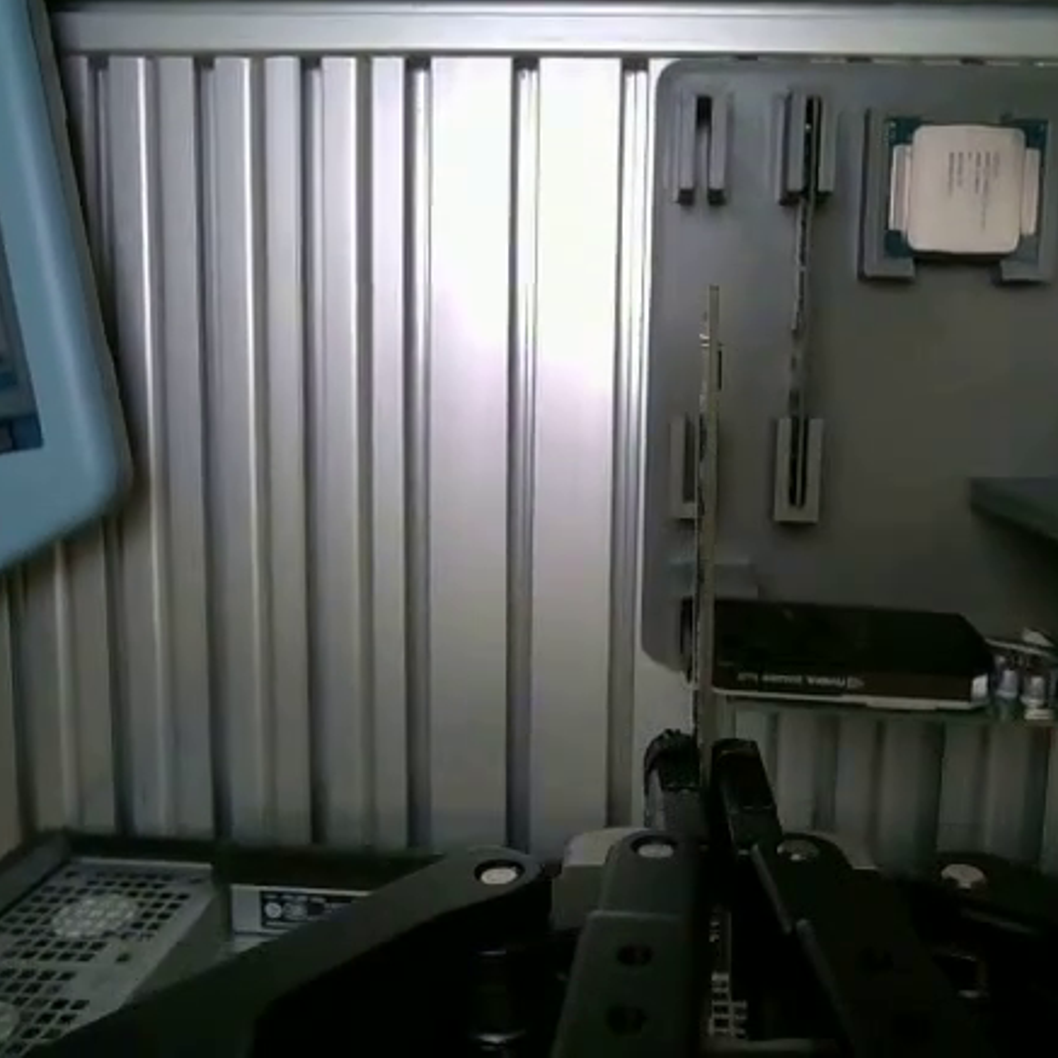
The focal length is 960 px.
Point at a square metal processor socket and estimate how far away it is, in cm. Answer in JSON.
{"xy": [964, 180], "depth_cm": 31.6}
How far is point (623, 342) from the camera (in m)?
0.35
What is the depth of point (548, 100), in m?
0.34
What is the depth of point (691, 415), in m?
0.33
